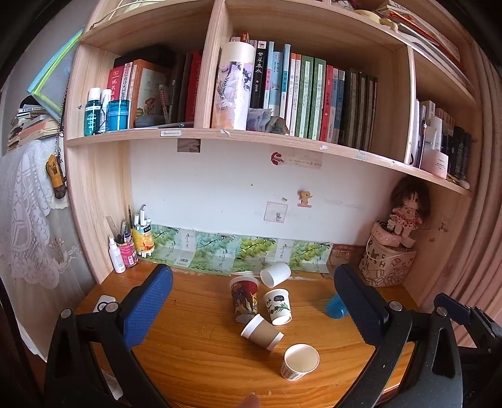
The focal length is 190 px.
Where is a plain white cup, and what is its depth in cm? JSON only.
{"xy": [275, 275], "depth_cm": 57.6}
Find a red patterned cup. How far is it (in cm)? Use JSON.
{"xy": [244, 299], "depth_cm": 45.5}
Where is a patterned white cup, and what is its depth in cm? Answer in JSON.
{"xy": [300, 361], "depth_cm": 31.0}
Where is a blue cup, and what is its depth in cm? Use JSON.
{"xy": [335, 306], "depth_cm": 45.8}
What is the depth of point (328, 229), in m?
0.664
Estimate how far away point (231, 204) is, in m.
0.648
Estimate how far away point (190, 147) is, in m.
0.582
